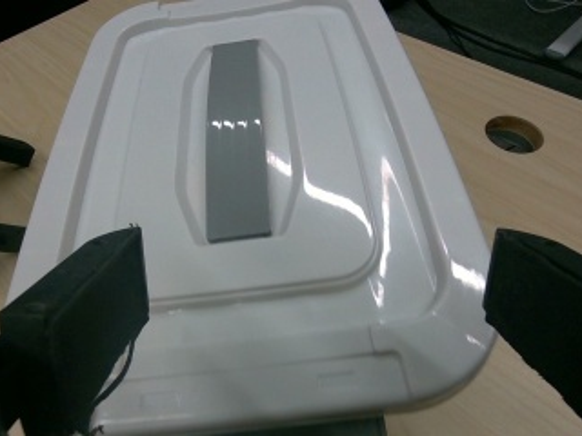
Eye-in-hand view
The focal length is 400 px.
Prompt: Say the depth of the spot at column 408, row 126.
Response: 0.184 meters.

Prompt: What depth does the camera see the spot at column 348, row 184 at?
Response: 0.176 meters.

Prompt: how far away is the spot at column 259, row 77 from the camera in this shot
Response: 0.219 meters.

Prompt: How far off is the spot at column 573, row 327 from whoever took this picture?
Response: 0.071 meters.

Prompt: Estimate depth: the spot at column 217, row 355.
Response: 0.137 meters.

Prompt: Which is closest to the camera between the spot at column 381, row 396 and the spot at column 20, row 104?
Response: The spot at column 381, row 396.

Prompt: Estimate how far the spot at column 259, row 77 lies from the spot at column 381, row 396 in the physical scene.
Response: 0.171 meters.

